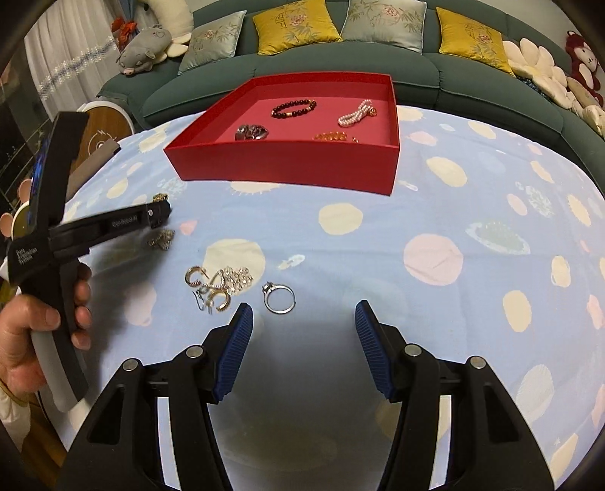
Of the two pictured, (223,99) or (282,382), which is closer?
(282,382)

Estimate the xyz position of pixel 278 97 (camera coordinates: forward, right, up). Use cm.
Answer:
(35.9, -4.5, 26.7)

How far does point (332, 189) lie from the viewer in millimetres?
203

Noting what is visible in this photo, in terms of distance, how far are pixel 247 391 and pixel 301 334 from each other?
0.163ft

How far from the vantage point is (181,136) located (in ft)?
0.75

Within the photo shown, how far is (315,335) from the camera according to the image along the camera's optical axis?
0.13 meters

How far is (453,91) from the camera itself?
1.854 ft

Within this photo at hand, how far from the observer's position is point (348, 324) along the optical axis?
0.440 ft

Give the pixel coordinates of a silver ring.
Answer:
[280,298]

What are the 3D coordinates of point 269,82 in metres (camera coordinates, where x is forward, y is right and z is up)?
(0.336, -0.059, 0.289)

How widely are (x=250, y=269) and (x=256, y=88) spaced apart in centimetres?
35.7

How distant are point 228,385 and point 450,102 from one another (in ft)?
3.21

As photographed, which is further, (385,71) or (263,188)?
(385,71)

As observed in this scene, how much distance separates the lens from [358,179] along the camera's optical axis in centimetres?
18.6

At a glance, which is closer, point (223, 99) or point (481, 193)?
point (481, 193)

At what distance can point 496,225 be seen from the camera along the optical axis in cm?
15.5

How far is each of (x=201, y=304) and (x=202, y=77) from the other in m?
1.10

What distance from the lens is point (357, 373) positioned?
11.6cm
